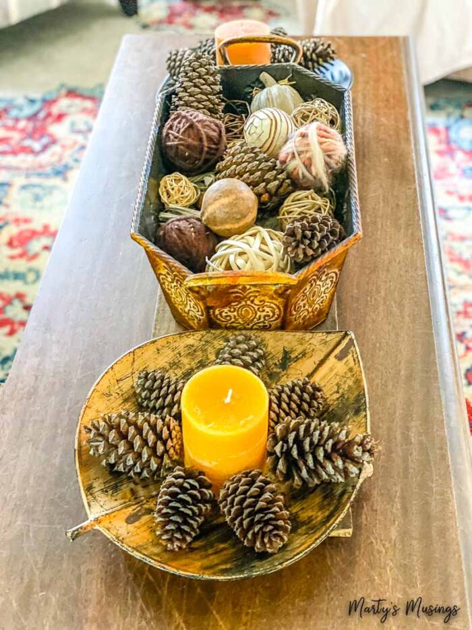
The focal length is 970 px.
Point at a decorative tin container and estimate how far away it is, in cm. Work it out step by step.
Position in the image: (254, 286)
Opposite edges: (234, 326), (278, 63)
Apparent size = √((278 − 234)² + (326 − 63)²) = 267 px
True size ≈ 28.6 cm
Distance = focal length × true size ÷ apparent size = 970 × 28.6 ÷ 267 = 103.9 cm
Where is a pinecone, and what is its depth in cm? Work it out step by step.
Position in the image: (315, 451)
Opposite edges: (267, 450), (373, 454)
Apparent size = √((373 − 267)² + (454 − 450)²) = 106 px
True size ≈ 9.7 cm
Distance = focal length × true size ÷ apparent size = 970 × 9.7 ÷ 106 = 88.8 cm
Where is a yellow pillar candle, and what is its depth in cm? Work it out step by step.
Position in the image: (224, 421)
Opposite edges: (220, 485), (226, 365)
Apparent size = √((226 − 220)² + (485 − 365)²) = 120 px
True size ≈ 10.8 cm
Distance = focal length × true size ÷ apparent size = 970 × 10.8 ÷ 120 = 87.3 cm
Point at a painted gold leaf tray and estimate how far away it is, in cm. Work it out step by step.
Position in the image: (216, 537)
Opposite edges: (71, 537), (362, 371)
Apparent size = √((362 − 71)² + (537 − 371)²) = 335 px
True size ≈ 31.3 cm
Distance = focal length × true size ÷ apparent size = 970 × 31.3 ÷ 335 = 90.6 cm
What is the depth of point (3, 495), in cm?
96.4
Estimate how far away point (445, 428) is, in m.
1.009
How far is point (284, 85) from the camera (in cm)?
125.6
